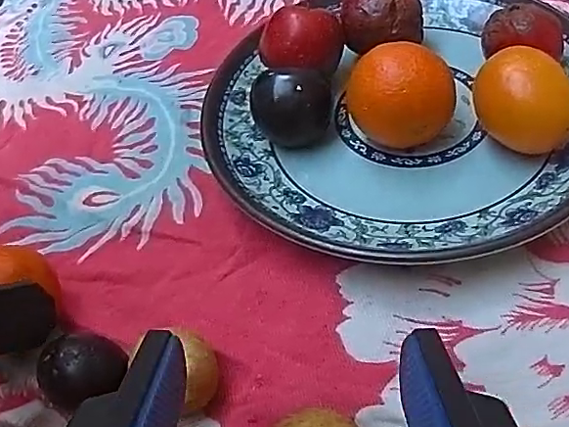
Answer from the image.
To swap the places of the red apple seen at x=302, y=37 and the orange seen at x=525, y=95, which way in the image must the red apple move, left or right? Right.
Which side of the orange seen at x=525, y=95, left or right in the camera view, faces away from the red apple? Right.
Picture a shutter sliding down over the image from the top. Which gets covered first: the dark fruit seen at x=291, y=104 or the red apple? The red apple.
